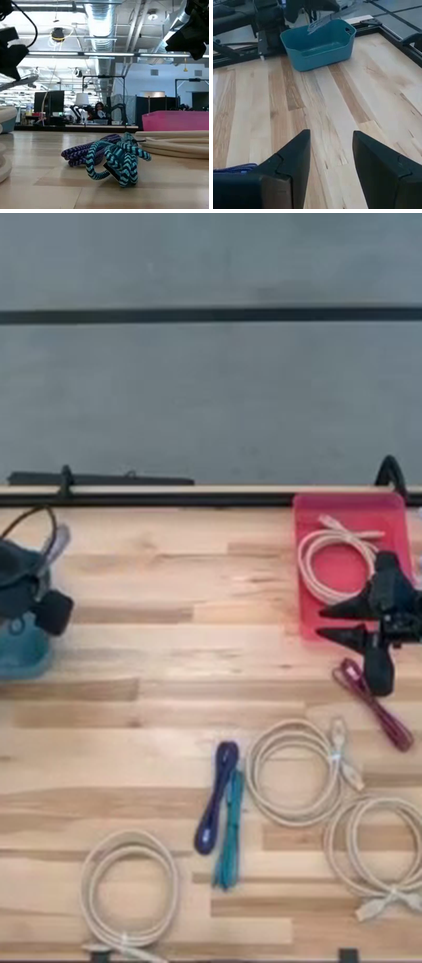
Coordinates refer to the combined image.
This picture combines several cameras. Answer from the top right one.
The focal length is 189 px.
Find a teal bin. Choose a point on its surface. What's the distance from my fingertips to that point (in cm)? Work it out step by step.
Where the fingertips would meet: pixel (333, 138), depth ~ 10.9 cm
Teal bin: pixel (317, 43), depth ~ 62.1 cm
Ahead = object depth - fingertip depth = 62.1 - 10.9 = 51.2 cm
Right of the fingertips ~ -0.2 cm
Down from the fingertips ~ -22.7 cm
Total distance = sqrt(ahead**2 + right**2 + down**2) = sqrt(51.2**2 + (-0.2)**2 + (-22.7)**2) = 56.0 cm
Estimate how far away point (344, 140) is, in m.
0.35
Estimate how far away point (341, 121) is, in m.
0.39
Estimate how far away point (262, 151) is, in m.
0.36
